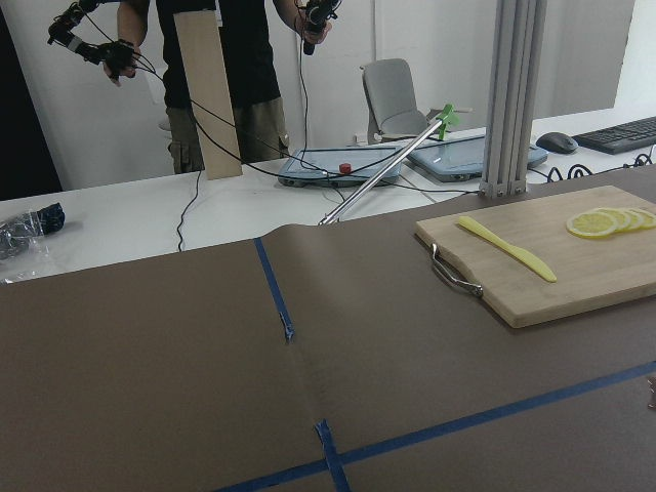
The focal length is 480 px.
**Tell me the distance from the camera to the spot at pixel 319,296.**
About 548 millimetres.

**As seen in the photo, which lies farther from the camera: the spot at pixel 513,422 or the spot at pixel 110,215?**
The spot at pixel 110,215.

**distance from camera to the spot at pixel 578,281?**
About 506 millimetres.

**Is the spot at pixel 195,415 more in the foreground than the spot at pixel 361,267?**
Yes.

**depth from camera for the spot at pixel 525,67**
About 655 millimetres.

